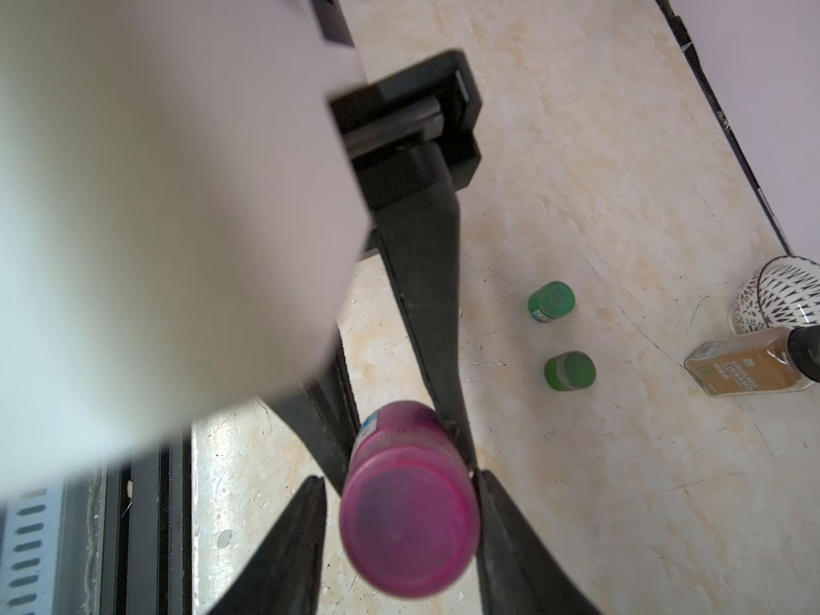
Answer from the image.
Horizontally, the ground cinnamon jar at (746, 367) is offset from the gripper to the right.
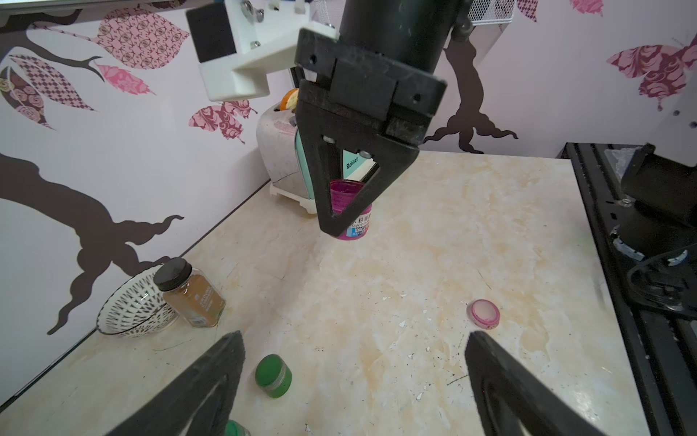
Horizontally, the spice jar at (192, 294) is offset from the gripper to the left.
